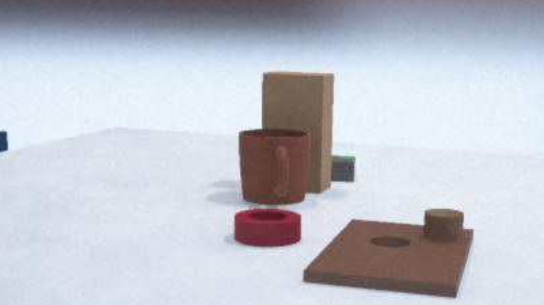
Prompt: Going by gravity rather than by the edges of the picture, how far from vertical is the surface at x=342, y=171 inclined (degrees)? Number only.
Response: 0

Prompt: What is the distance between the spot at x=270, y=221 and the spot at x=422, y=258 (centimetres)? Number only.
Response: 13

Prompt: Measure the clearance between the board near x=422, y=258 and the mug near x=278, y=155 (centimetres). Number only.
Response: 8

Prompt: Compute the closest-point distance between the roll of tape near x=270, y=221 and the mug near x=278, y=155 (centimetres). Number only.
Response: 6

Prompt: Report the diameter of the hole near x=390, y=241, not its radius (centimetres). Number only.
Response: 3

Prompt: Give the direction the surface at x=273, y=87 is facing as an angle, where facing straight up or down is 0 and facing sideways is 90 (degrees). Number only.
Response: 90

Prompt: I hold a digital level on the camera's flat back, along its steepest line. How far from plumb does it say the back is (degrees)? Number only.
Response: 9

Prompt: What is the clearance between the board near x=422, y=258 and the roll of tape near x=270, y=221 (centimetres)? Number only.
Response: 3

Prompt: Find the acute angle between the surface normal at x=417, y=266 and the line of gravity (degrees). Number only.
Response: 0

